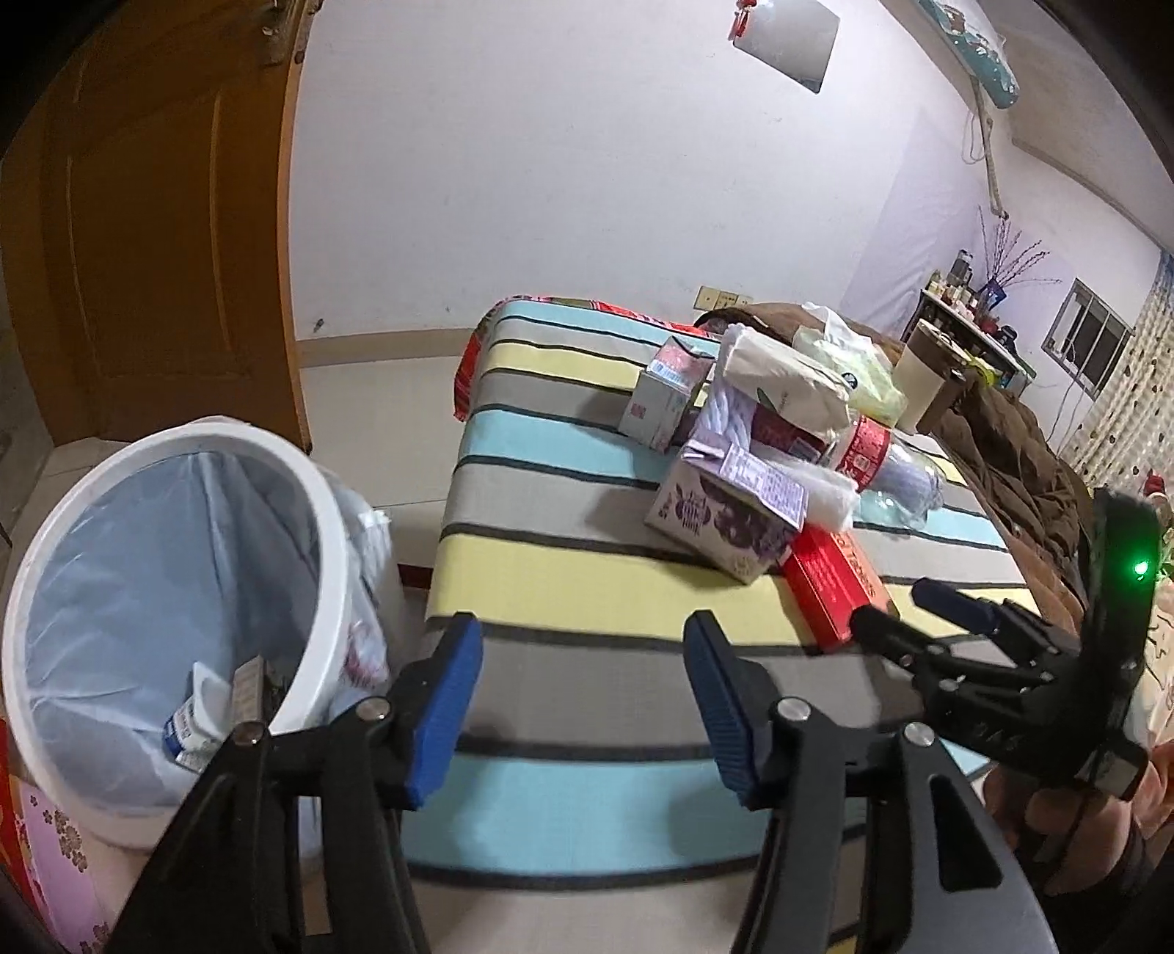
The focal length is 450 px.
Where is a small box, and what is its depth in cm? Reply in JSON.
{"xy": [723, 501], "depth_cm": 20.8}
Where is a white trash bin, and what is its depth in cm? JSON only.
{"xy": [210, 548], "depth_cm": 23.0}
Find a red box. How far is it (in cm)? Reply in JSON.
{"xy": [829, 574], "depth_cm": 22.4}
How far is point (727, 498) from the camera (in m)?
0.206
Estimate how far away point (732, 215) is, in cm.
119.6
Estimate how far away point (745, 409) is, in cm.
25.5
